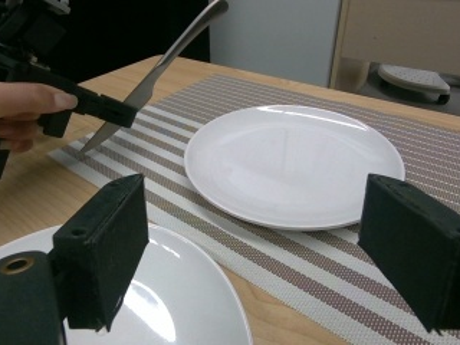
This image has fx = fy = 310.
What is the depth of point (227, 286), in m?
0.18
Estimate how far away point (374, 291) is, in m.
0.20
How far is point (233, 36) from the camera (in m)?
1.66
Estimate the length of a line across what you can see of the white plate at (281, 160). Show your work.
True size ≈ 19.3 cm
Edges: (184, 158), (403, 178)
Apparent size = √((403 − 184)² + (178 − 158)²) = 220 px
